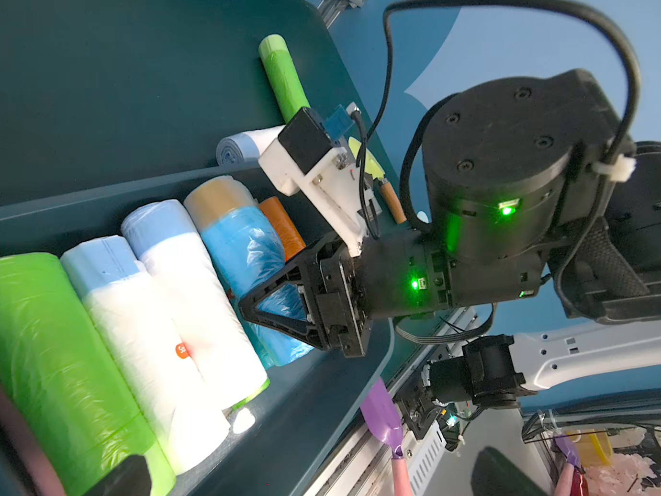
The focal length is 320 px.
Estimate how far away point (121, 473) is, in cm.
8.1
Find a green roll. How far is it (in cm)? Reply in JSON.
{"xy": [22, 309], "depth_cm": 15.9}
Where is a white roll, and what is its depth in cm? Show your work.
Pixel: (118, 291)
Endpoints: (91, 241), (208, 456)
Span in the image = √((208 - 91)² + (456 - 241)²) = 245 px
Actual span ≈ 14.0 cm
Depth = focal length · actual span / span in the image = 320 · 14.0 / 245 = 18.3 cm
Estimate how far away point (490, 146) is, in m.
0.139
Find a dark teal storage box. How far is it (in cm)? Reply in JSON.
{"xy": [236, 494], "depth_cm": 25.5}
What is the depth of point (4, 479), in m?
0.146
